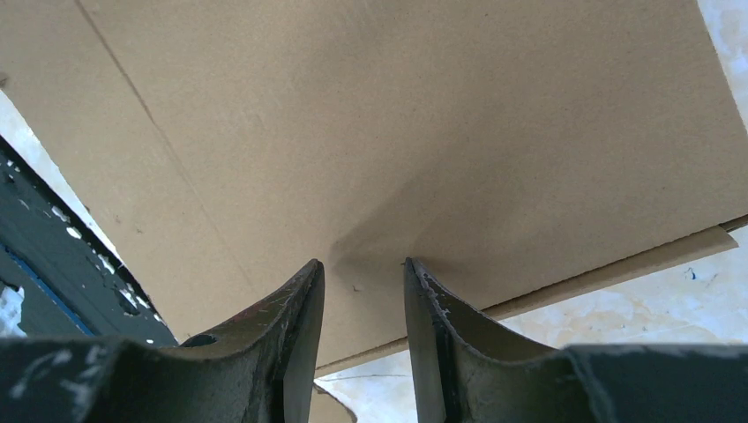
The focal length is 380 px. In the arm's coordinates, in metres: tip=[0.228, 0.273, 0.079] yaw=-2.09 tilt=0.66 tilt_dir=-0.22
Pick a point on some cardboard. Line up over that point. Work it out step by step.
Cardboard: pixel (502, 138)
Going straight down, the gripper lands at: (366, 262)
Offset right in the image ≈ 0.047 m
Offset up in the image ≈ 0.050 m
Image right, in the arm's axes = (cos(yaw), sin(yaw)) = (cos(-2.09), sin(-2.09)) = (-0.496, -0.868)
Image up, in the arm's axes = (-sin(yaw), cos(yaw)) = (0.868, -0.496)
Move = offset right × image right + offset up × image up = 0.047 × (-0.496, -0.868) + 0.050 × (0.868, -0.496) = (0.020, -0.066) m
Target = tip + move = (0.228, 0.273) + (0.020, -0.066) = (0.248, 0.207) m
Distance to move = √(0.020² + (-0.066)²) = 0.069 m
Lined up already (within 0.02 m)? 0.069 ≥ 0.02, so no
